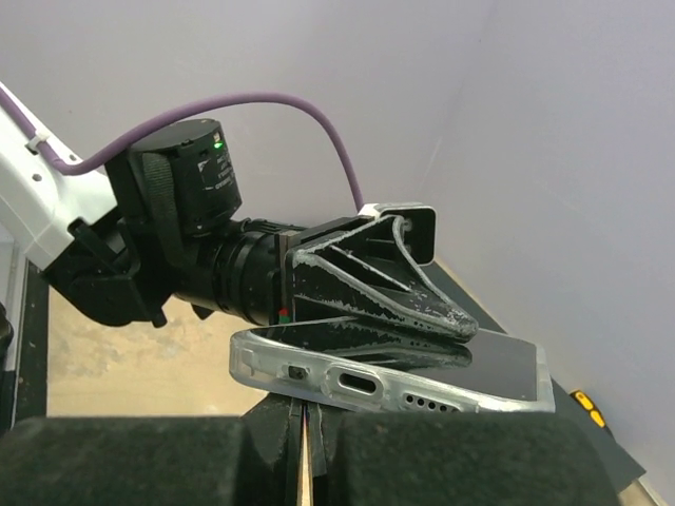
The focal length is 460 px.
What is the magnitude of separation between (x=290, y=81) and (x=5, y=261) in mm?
516

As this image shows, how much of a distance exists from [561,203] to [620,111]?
147 mm

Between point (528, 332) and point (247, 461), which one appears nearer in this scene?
point (247, 461)

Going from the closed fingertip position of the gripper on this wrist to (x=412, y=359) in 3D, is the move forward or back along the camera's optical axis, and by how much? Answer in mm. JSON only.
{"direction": "forward", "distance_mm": 26}

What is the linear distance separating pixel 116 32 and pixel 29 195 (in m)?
0.414

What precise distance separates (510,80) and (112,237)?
0.709 m

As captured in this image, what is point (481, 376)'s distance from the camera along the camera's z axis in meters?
0.159

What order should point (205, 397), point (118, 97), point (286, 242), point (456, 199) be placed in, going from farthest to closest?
point (456, 199), point (118, 97), point (205, 397), point (286, 242)

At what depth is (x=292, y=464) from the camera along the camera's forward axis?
0.041m

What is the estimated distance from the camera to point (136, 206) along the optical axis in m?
0.264

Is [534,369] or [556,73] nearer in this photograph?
[534,369]

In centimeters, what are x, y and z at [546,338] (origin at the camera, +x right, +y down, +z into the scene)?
(33.4, 13.8, 74.8)

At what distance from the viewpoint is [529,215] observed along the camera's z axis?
76.3 cm

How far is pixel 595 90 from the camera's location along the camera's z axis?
0.656 m

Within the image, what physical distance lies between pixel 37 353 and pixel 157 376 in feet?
0.510

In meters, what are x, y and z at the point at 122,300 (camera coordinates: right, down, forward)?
(-0.137, 0.031, 0.283)

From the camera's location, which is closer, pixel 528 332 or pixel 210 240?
pixel 210 240

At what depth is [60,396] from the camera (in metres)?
0.519

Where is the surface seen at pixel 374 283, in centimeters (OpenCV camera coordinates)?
(1.7, 1.4, 21.6)

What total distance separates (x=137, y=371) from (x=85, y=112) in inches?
14.42

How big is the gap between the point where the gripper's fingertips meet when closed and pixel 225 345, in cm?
52.5

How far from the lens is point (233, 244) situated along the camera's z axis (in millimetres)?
268

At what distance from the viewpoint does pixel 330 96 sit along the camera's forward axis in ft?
2.530

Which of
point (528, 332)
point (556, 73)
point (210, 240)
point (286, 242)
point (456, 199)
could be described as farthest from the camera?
point (456, 199)

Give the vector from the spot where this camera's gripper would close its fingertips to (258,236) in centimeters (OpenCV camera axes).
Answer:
(-3.6, -3.8, 12.0)

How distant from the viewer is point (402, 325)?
0.628 feet

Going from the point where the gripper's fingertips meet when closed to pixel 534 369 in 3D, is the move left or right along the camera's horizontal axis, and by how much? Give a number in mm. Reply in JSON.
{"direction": "right", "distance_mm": 81}
